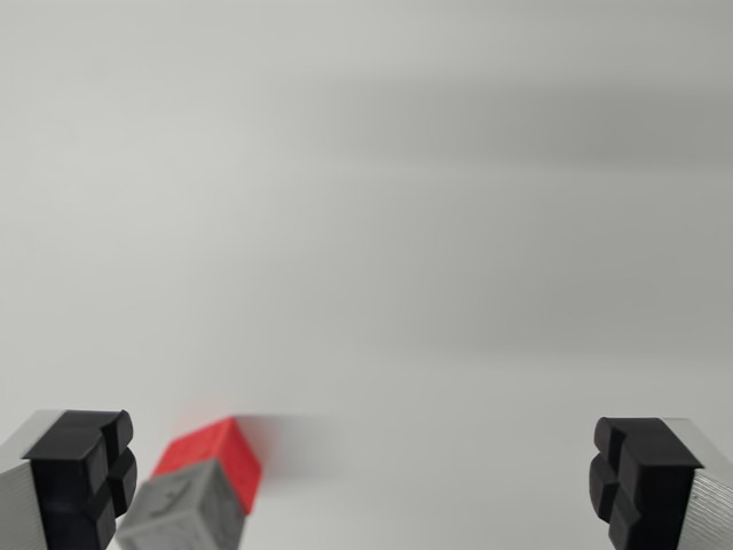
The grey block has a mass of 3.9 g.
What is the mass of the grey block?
The grey block has a mass of 3.9 g.
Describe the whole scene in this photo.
Two black-tipped gripper fingers reach in from the lower left and lower right over a plain, pale grey surface. Near the left finger are a red block and a grey block, one against the other. The rest of the surface is empty apart from soft shadows.
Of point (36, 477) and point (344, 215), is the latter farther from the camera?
yes
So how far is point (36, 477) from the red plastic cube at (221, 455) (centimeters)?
They're about 31.6 cm apart.
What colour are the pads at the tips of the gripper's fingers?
The pads are black.
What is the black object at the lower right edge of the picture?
A gripper finger
